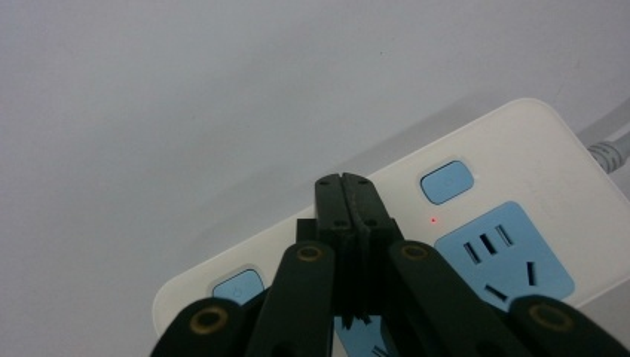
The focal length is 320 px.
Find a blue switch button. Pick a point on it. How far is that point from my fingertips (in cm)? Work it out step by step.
Where the fingertips would meet: pixel (342, 200), depth ~ 11.4 cm
Blue switch button: pixel (449, 182), depth ~ 11.6 cm
Forward = object depth - fingertip depth = 11.6 - 11.4 = 0.2 cm
Right of the fingertips ~ 3.9 cm
Down from the fingertips ~ -0.6 cm
Total distance = sqrt(forward**2 + right**2 + down**2) = sqrt(0.2**2 + 3.9**2 + (-0.6)**2) = 4.0 cm
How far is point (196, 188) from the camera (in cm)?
15.4
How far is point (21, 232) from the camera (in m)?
0.154
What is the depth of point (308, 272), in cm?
6.5
